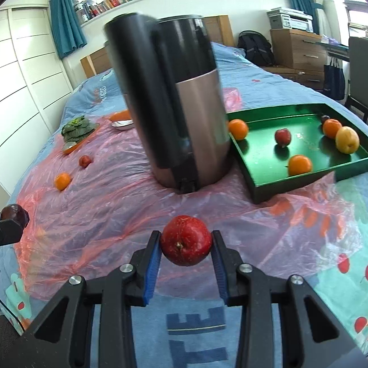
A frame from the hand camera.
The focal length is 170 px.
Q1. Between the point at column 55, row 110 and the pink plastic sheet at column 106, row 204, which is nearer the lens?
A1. The pink plastic sheet at column 106, row 204.

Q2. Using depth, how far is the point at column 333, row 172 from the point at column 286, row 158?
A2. 3.5 inches.

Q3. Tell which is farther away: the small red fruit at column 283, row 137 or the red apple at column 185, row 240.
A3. The small red fruit.

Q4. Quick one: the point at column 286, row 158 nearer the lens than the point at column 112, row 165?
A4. Yep.

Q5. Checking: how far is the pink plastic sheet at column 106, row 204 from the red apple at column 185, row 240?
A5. 8.6 inches.

